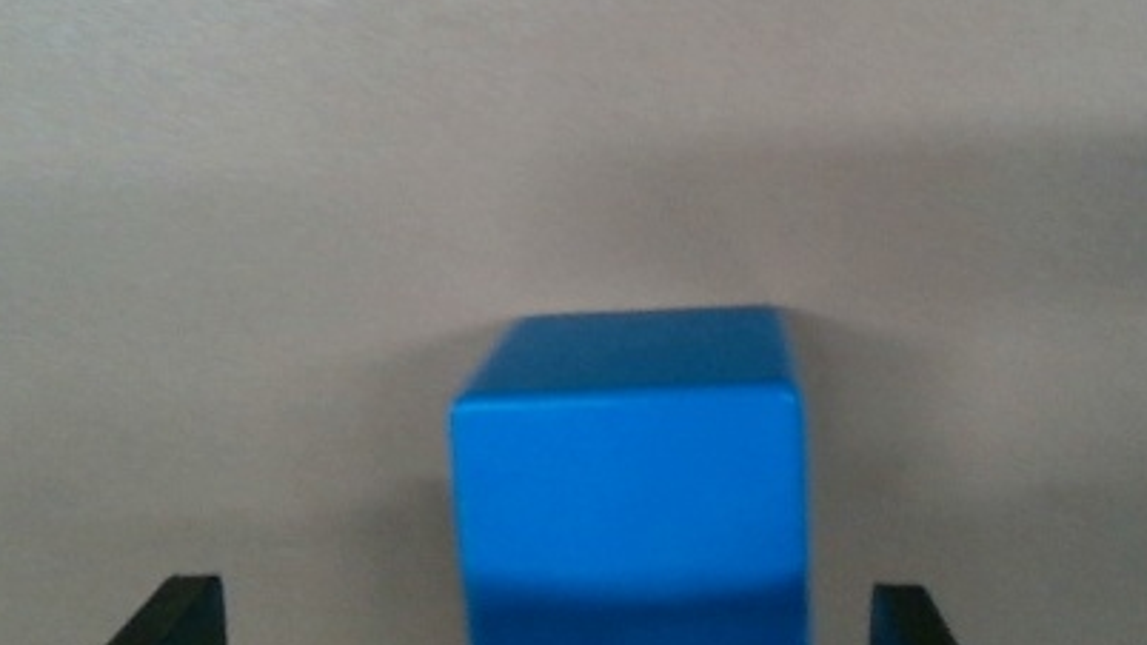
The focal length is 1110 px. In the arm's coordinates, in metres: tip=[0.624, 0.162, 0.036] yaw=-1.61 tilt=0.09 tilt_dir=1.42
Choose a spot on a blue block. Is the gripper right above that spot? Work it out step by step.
Blue block: at (631, 503)
Spot straight below the gripper: (559, 611)
Error right in the picture ≈ 0.012 m
Error up in the picture ≈ 0.020 m
Picture right, in the arm's axes = (cos(yaw), sin(yaw)) = (cos(-1.61), sin(-1.61)) = (-0.039, -0.999)
Picture up, in the arm's axes = (-sin(yaw), cos(yaw)) = (0.999, -0.039)
Move = error right · picture right + error up · picture up = 0.012 · (-0.039, -0.999) + 0.020 · (0.999, -0.039) = (0.020, -0.013) m
New position = tip + move = (0.624, 0.162) + (0.020, -0.013) = (0.644, 0.149) m
Distance to move = √(0.020² + (-0.013)²) = 0.024 m
Lined up (within 0.02 m)? 0.024 ≥ 0.02, so no
